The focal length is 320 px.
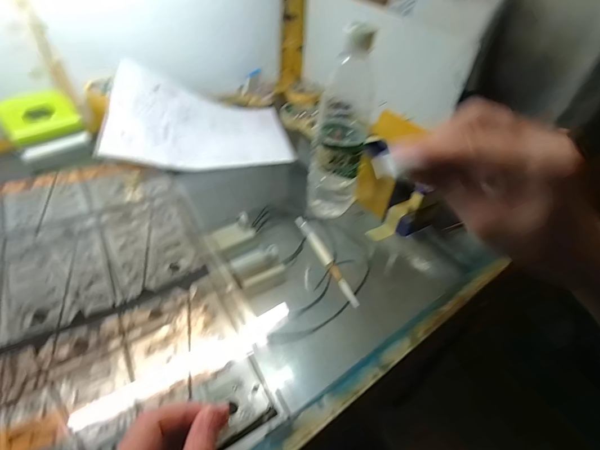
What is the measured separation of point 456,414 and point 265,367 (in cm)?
97.7

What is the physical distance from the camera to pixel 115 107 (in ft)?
1.668

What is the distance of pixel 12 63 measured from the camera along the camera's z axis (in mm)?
490

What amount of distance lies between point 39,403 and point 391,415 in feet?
4.066

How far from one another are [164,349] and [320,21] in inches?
29.45

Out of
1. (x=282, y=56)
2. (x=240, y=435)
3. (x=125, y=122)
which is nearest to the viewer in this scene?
(x=240, y=435)

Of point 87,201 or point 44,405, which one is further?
point 87,201

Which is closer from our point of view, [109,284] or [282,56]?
[109,284]

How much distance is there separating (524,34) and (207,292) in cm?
65.8

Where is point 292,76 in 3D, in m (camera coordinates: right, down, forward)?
(-0.020, -0.382, 0.814)

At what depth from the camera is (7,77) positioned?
0.493 metres

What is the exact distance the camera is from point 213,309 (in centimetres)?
32.4

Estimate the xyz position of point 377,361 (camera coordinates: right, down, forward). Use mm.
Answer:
(74, 131, 303)

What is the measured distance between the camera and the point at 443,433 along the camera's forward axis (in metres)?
1.108

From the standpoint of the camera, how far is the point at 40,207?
42.2cm

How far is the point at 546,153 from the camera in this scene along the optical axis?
0.522ft

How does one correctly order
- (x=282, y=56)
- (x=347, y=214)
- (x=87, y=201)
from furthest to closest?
1. (x=282, y=56)
2. (x=347, y=214)
3. (x=87, y=201)

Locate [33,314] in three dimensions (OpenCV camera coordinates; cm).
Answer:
(-26.1, 8.7, 30.9)

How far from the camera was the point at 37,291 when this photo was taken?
0.327m

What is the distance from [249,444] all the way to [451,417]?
3.739 feet

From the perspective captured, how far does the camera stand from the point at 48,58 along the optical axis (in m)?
0.510

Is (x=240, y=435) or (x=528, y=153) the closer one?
(x=528, y=153)

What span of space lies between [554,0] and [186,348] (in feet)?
2.265
